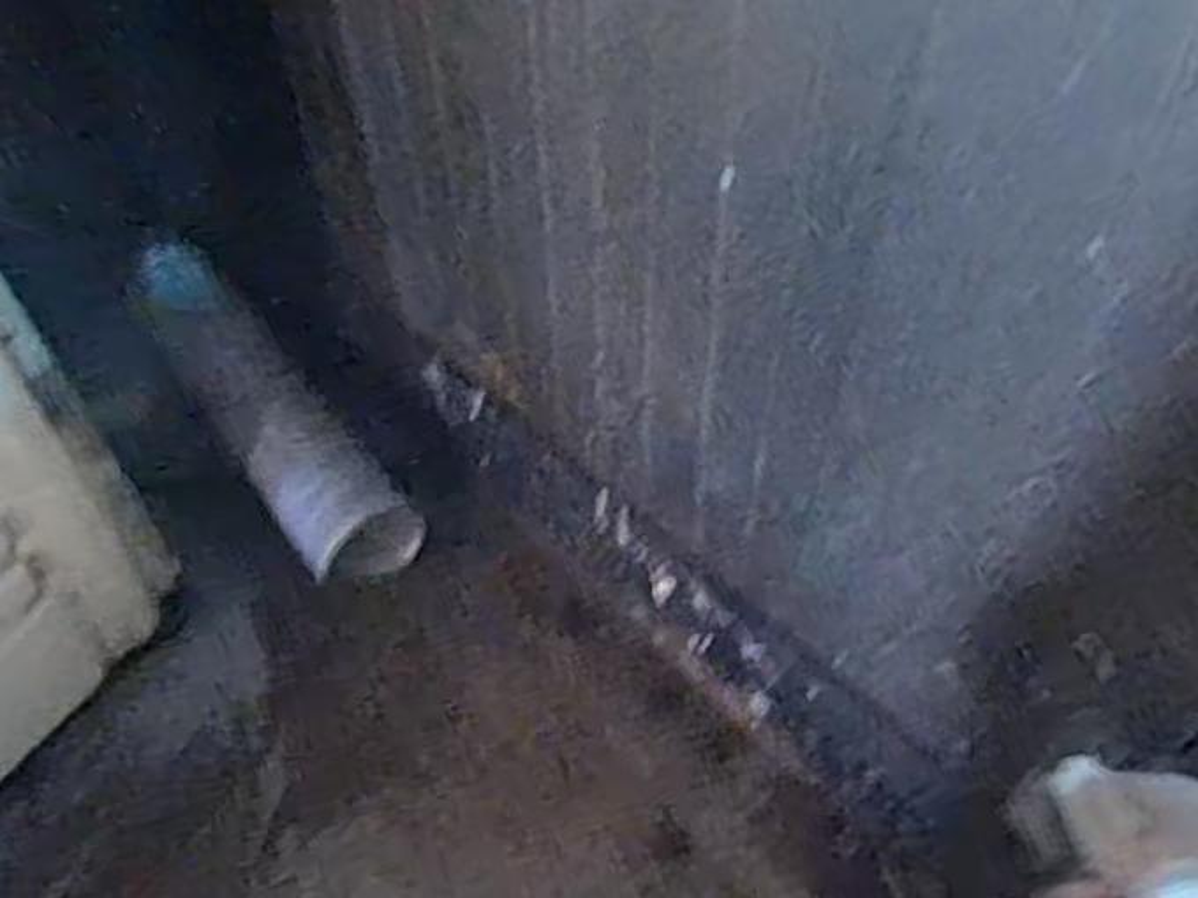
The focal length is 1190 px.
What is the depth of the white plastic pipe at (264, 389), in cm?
74.4
